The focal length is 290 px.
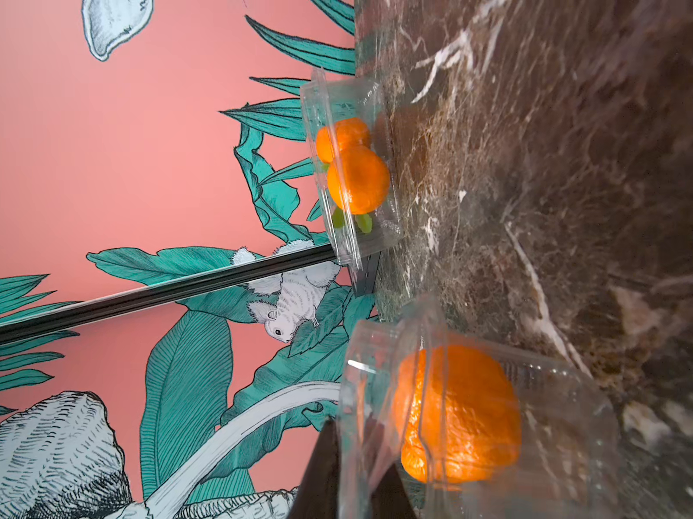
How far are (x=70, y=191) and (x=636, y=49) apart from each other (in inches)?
24.73

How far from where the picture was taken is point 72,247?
1.800 ft

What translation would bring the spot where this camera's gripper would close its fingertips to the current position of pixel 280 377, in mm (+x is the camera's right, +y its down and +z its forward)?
(-142, 185, 526)

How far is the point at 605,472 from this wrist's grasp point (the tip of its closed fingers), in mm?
104

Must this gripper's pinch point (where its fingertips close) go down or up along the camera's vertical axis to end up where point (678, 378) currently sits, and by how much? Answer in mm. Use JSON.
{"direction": "up", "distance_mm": 22}

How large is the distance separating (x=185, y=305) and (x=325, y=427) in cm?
73.4

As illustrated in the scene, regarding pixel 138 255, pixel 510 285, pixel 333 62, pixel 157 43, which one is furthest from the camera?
pixel 138 255

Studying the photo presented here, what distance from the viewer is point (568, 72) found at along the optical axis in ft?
0.313

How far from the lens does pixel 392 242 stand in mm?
315

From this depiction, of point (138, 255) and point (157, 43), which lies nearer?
point (157, 43)

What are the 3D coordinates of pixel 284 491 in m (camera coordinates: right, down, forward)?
(-0.115, 0.401, 0.529)

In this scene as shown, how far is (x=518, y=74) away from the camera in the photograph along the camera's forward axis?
0.116 metres

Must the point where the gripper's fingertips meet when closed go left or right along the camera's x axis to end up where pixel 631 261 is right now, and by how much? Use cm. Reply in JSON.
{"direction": "right", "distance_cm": 8.5}

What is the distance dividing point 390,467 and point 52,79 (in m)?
0.494

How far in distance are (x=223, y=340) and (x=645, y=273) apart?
70.7 cm

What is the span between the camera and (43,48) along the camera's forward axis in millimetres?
311

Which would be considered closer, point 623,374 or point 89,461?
point 623,374

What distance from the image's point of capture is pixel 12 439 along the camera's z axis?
593 millimetres

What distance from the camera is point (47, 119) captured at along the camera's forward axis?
0.366 meters

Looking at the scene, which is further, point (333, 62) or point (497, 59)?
point (333, 62)

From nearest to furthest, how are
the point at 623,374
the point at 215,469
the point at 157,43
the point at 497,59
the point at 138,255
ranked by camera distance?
the point at 623,374, the point at 497,59, the point at 157,43, the point at 215,469, the point at 138,255

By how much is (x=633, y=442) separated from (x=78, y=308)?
0.948 metres

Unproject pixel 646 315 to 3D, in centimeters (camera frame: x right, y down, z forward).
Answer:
(9.0, 1.5, 8.6)

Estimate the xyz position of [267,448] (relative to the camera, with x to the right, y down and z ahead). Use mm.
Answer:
(-156, 345, 562)

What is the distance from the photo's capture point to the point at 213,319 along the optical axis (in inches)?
27.08

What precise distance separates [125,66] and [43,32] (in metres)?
0.067

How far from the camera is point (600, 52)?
3.32 inches
